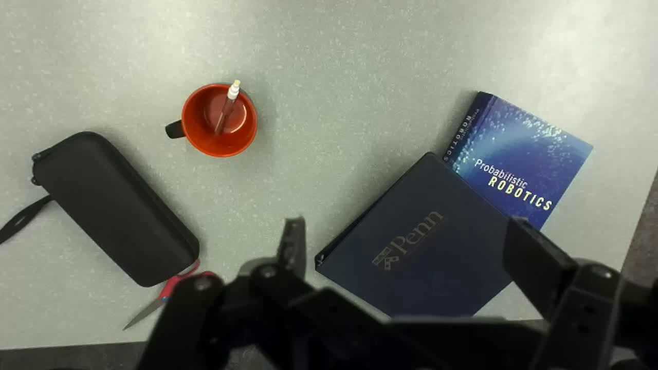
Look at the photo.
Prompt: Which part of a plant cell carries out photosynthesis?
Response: The chloroplast

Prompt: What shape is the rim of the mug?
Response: The rim of the mug is round.

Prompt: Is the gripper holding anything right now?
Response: No, the gripper doesn't appear to be holding anything.

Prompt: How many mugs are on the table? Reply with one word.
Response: One

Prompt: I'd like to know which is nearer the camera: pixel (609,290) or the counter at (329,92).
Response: pixel (609,290)

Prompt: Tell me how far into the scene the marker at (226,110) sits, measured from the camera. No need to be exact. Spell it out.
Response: forty-seven centimetres

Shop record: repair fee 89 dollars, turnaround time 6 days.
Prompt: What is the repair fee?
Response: The repair fee is 89 dollars.

